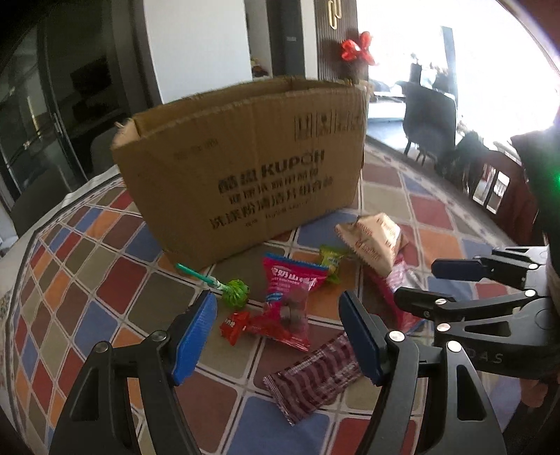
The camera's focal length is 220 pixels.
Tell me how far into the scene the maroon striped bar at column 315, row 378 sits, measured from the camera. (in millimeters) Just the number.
134
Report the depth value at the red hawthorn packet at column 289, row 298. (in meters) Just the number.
0.160
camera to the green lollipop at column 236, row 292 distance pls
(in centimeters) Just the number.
17.5
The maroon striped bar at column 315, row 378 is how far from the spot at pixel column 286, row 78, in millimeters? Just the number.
346
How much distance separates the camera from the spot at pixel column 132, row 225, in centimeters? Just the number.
28.1
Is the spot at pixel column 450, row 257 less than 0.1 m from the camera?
no
